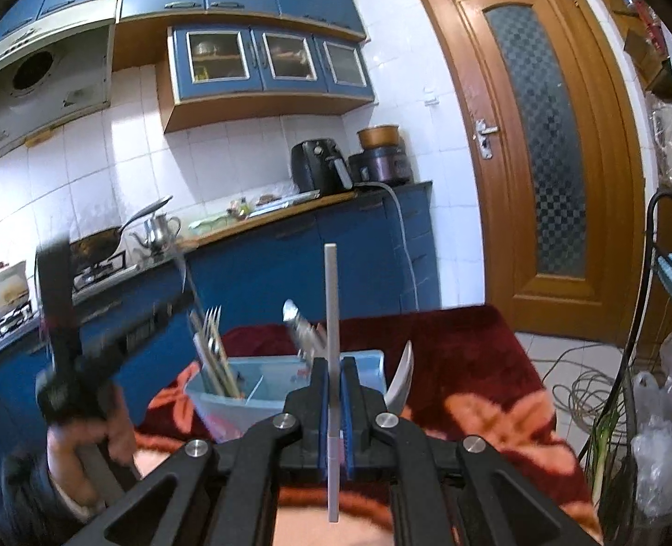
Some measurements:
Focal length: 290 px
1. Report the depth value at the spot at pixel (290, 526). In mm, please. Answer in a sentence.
The spot at pixel (290, 526) lies at roughly 170 millimeters from the camera.
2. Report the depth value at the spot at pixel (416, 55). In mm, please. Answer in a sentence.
The distance from the camera to the spot at pixel (416, 55) is 1127 millimeters.
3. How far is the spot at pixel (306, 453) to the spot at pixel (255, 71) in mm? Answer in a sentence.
The 3D distance between the spot at pixel (306, 453) and the spot at pixel (255, 71) comes to 1289 millimeters.
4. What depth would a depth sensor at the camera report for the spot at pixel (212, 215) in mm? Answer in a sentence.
The distance between the camera and the spot at pixel (212, 215) comes out to 1197 millimeters.
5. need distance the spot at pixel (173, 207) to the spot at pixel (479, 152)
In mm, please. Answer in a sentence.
A straight line from the spot at pixel (173, 207) to the spot at pixel (479, 152) would be 1366 millimeters long.
